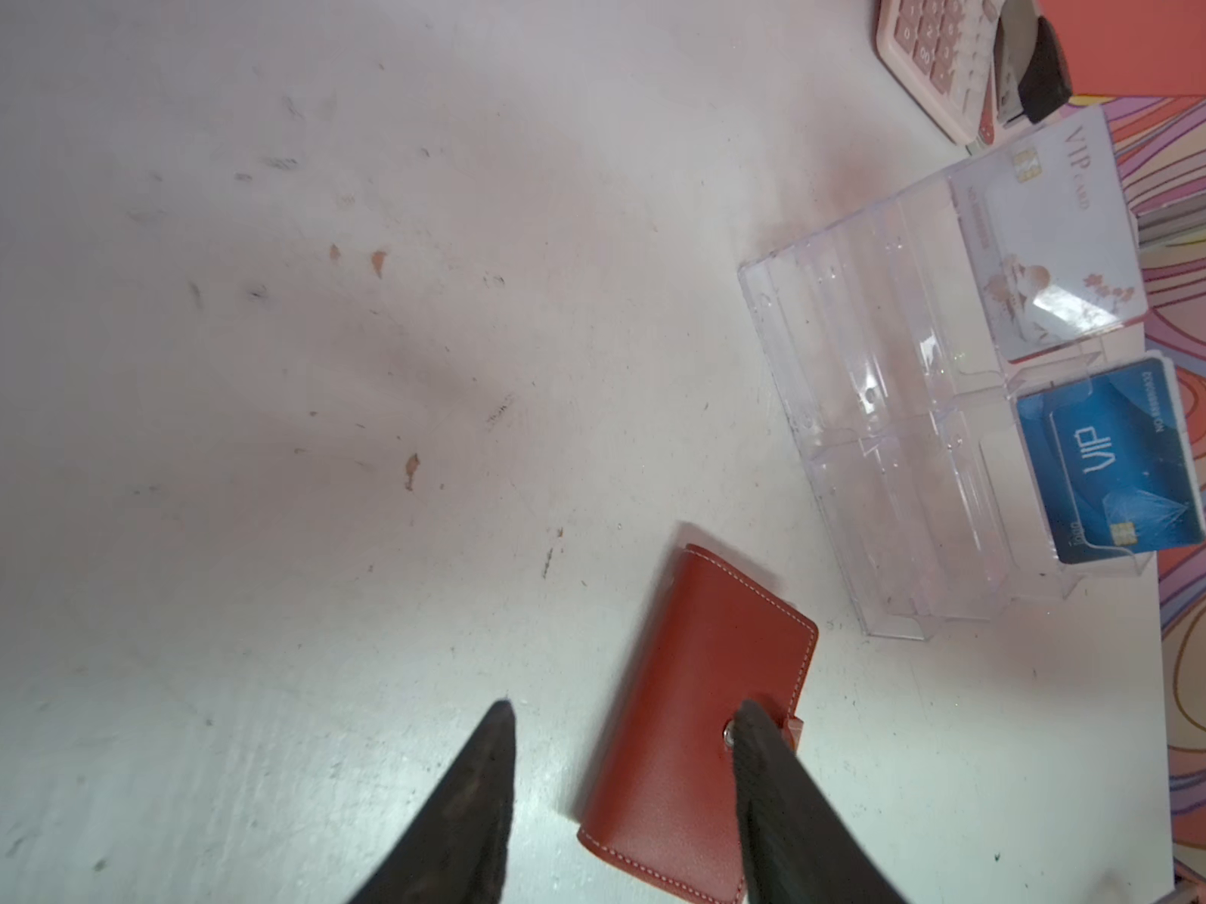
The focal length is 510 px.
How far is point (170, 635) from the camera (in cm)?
12.9
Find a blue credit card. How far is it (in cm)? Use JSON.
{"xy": [1107, 442], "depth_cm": 23.5}
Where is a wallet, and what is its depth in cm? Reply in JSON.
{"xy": [729, 650], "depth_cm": 20.4}
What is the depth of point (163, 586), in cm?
12.9
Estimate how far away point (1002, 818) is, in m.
0.34
